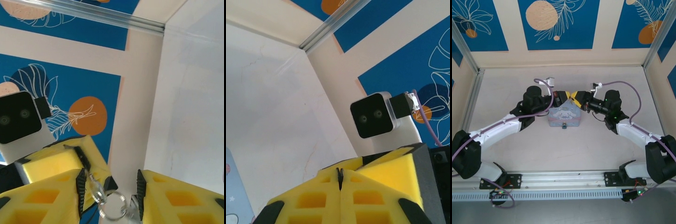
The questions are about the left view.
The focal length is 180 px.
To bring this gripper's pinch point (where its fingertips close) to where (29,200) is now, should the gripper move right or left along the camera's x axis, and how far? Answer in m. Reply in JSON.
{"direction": "left", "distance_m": 0.029}

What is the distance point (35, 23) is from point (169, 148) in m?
0.69

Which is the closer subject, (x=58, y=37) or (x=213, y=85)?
(x=213, y=85)

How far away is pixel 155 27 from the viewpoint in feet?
2.58

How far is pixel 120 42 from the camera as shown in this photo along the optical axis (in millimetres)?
780

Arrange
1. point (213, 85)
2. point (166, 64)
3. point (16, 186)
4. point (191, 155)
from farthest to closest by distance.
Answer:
1. point (166, 64)
2. point (191, 155)
3. point (213, 85)
4. point (16, 186)

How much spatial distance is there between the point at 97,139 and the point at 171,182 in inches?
27.24

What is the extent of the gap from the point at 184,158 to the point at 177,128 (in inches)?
3.51

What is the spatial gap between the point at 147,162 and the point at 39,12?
28.66 inches

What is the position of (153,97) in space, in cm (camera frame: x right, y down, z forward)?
(17.9, -6.2, 79.7)

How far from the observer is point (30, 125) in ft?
0.56

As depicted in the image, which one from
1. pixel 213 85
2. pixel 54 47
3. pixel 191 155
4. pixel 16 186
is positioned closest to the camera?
pixel 16 186

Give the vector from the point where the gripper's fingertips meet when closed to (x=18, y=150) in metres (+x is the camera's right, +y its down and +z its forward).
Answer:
(-0.084, 0.001, 0.069)

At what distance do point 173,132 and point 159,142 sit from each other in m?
0.09

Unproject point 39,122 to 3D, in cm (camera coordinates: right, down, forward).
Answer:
(-7.0, 1.1, 17.7)

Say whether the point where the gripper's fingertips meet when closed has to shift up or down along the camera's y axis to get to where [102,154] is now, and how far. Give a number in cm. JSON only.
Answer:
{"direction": "down", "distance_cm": 14.3}

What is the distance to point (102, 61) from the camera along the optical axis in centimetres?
76.6

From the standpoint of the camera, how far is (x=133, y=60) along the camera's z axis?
31.01 inches

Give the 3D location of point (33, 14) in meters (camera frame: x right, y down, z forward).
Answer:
(-0.314, -0.393, 0.720)

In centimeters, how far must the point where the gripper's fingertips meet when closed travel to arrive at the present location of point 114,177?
71.5

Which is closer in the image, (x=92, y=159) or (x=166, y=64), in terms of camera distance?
(x=92, y=159)

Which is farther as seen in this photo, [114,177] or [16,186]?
[114,177]

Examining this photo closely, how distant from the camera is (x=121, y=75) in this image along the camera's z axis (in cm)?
77.8

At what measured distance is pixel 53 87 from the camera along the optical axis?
2.397ft

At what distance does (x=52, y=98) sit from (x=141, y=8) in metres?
0.49

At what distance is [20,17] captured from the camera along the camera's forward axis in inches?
28.00

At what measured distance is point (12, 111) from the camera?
6.46 inches
